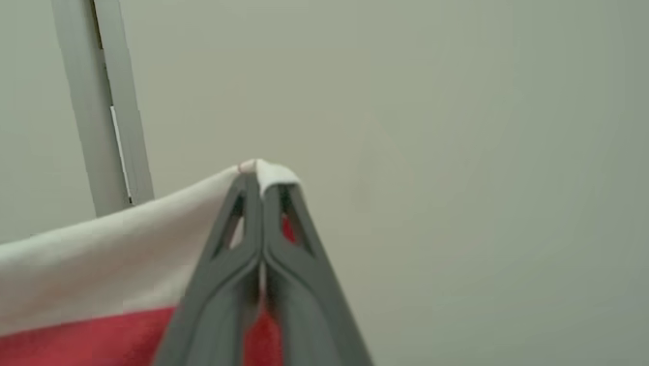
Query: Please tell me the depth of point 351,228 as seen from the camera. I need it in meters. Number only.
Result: 0.509
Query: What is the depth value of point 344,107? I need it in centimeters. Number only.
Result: 48.4
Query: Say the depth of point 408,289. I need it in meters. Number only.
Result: 0.519
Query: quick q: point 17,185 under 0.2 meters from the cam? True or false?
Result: false
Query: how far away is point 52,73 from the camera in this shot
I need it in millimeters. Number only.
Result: 499
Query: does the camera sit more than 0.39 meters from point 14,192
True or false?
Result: true
